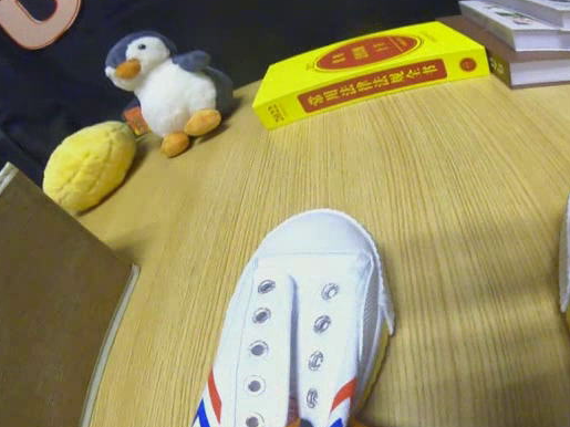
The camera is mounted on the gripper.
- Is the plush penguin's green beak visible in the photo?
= The plush penguin's beak is visible, but it is orange rather than green.
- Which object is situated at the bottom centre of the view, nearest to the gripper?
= A white shoe with eyelets
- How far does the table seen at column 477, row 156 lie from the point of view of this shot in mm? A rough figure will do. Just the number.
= 240
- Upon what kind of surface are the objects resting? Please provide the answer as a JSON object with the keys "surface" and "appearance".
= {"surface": "table", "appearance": "light brown wood grain"}
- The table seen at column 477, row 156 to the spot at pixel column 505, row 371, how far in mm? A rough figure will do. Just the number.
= 179
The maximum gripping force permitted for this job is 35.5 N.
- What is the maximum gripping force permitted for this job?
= 35.5 N
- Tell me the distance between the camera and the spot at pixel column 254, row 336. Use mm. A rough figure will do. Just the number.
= 152
